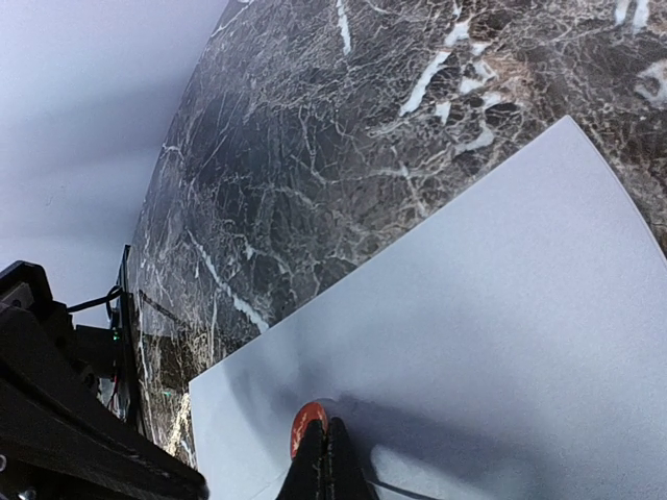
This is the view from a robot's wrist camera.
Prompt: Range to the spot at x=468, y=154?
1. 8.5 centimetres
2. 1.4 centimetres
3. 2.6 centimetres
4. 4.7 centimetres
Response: 1

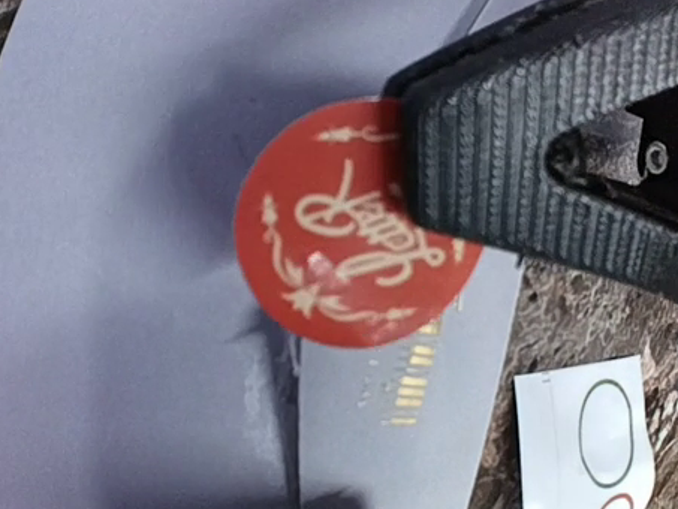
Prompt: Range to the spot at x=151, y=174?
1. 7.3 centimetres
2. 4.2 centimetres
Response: 1

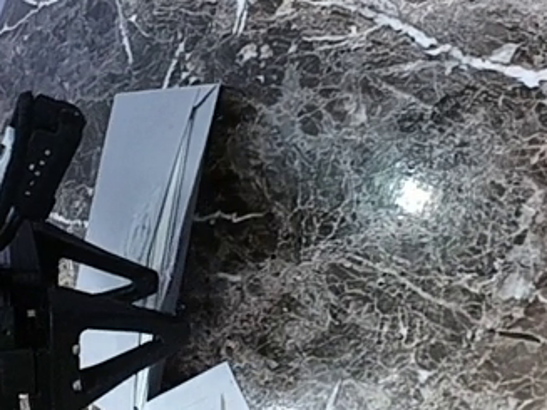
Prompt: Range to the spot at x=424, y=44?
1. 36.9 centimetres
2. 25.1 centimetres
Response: 2

